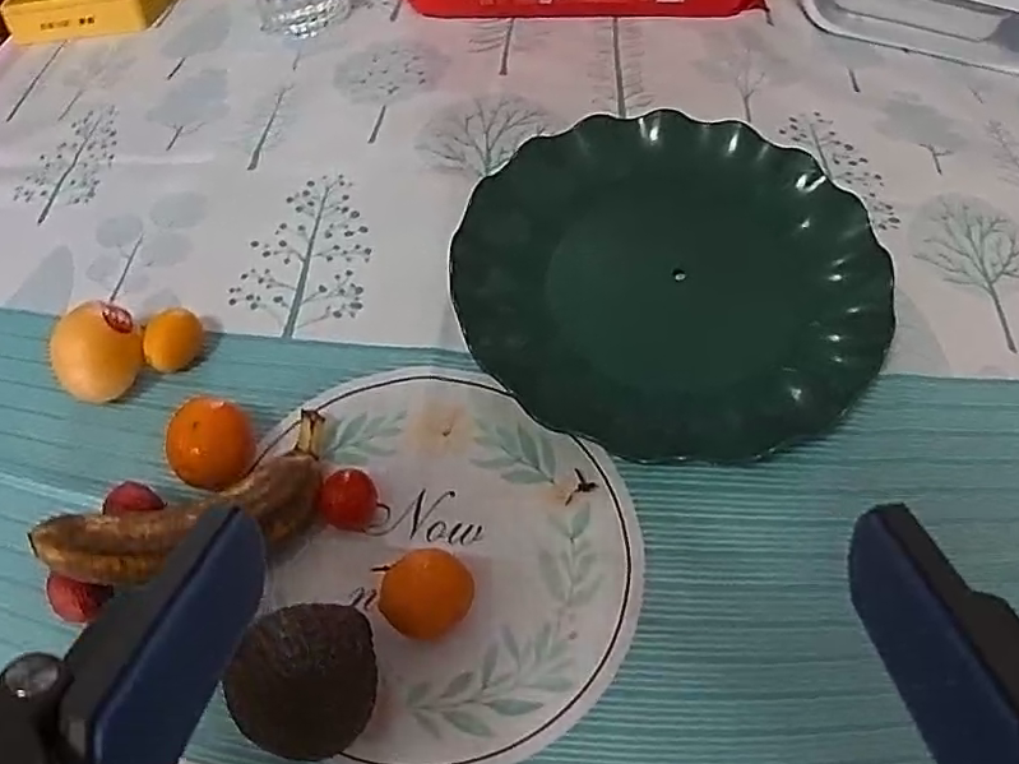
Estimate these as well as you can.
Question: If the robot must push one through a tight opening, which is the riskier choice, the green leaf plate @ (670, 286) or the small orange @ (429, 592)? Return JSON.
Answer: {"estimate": "the green leaf plate"}

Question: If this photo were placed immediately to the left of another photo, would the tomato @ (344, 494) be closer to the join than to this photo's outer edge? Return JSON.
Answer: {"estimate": "no"}

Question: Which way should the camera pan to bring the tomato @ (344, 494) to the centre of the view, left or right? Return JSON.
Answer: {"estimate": "left"}

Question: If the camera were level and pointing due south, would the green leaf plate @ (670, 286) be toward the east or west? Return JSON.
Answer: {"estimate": "west"}

